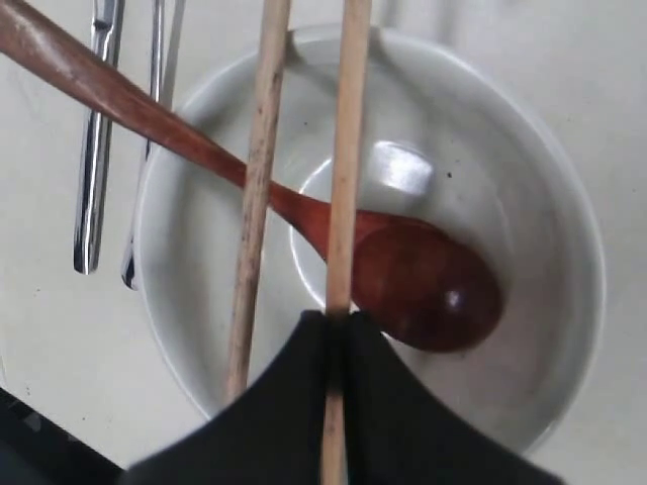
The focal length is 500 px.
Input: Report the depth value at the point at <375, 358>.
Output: 92 mm.
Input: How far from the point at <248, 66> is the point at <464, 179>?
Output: 75 mm.
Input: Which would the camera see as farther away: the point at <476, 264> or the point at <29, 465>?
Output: The point at <29, 465>.
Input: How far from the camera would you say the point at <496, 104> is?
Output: 110 mm.
